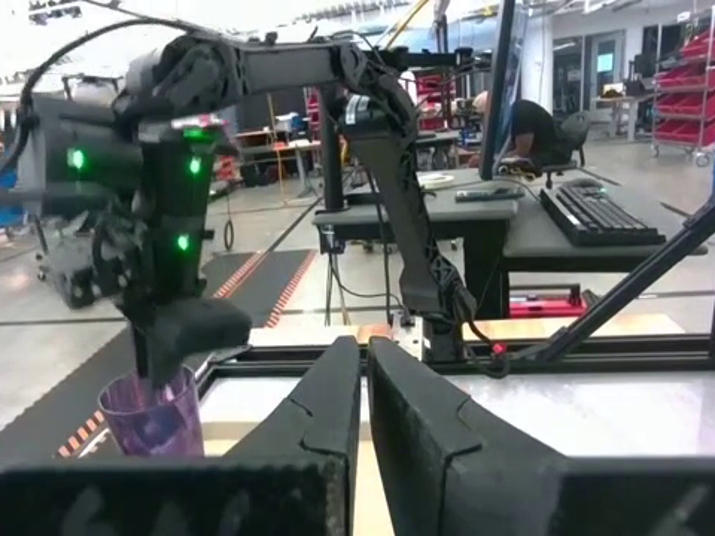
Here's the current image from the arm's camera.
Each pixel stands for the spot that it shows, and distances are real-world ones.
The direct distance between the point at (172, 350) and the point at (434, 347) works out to 51.3 centimeters.
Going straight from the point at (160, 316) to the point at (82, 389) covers 245.5 centimeters.
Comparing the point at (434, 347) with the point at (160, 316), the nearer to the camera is the point at (160, 316).
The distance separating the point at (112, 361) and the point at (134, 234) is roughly 268.4 centimeters.
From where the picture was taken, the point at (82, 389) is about 238.5 centimeters away.
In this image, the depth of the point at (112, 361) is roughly 266.0 centimeters.
